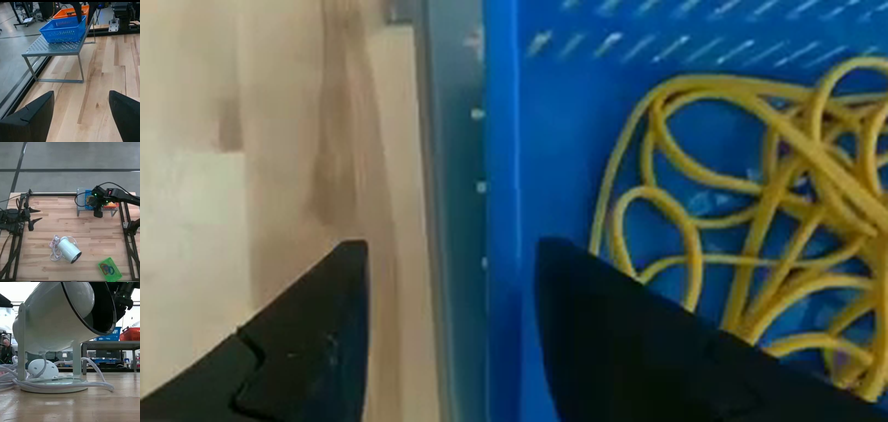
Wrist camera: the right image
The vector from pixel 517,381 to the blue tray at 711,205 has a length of 2.9 inches.
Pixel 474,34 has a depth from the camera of 6.2 inches.
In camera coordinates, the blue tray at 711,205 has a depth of 6.4 inches.
